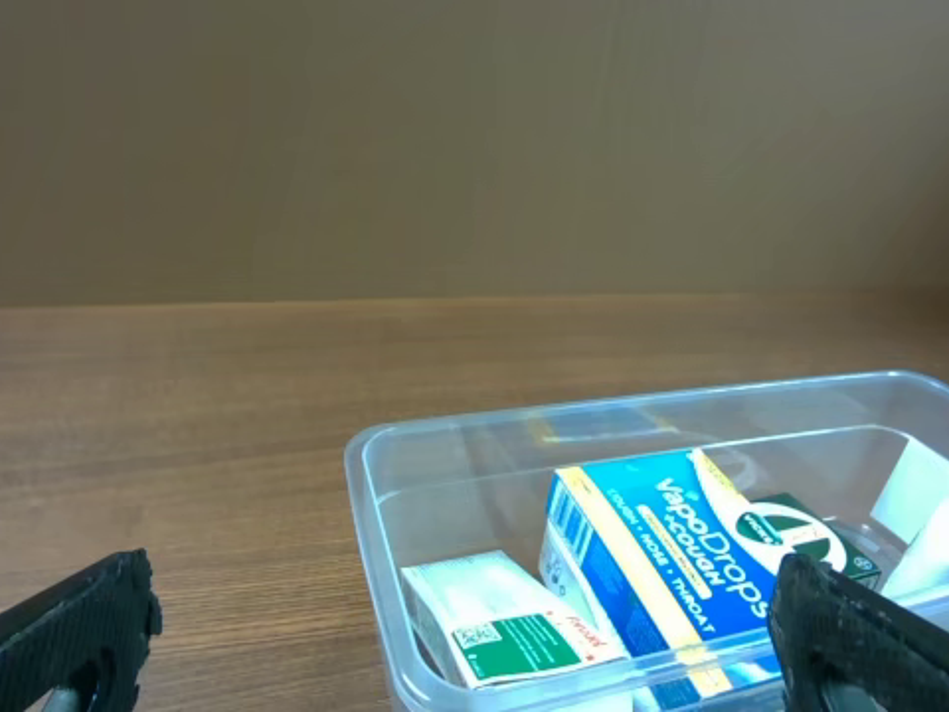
* **TCP to the container near column 862, row 442 along tool axis:** 23cm
* **sideways offset of the container near column 862, row 442 from fingertips:** 22cm right
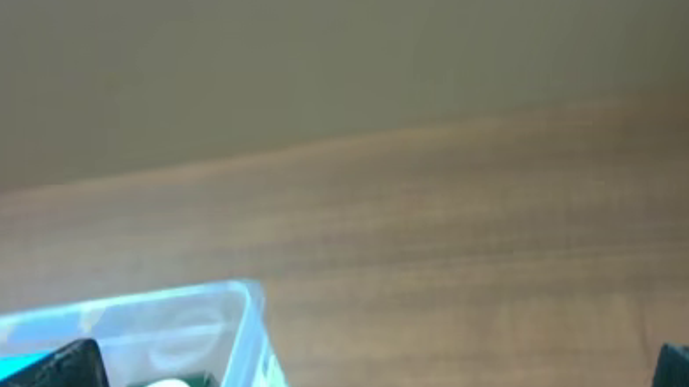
* **TCP to the container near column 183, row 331 along tool axis:** 22cm
* **sideways offset of the container from fingertips:** 14cm left
